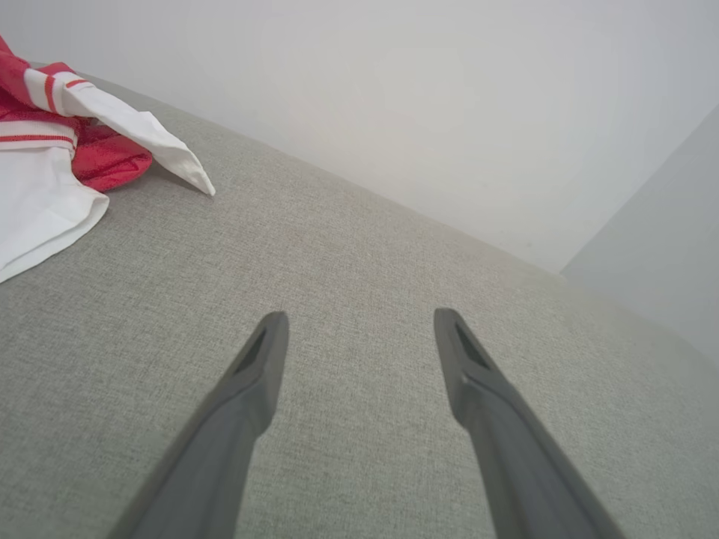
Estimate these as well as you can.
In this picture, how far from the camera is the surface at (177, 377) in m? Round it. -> 0.20 m
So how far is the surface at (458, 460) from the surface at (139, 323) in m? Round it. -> 0.20 m
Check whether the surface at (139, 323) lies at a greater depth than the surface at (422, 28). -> no
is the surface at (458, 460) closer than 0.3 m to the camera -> yes
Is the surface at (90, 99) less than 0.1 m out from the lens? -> no
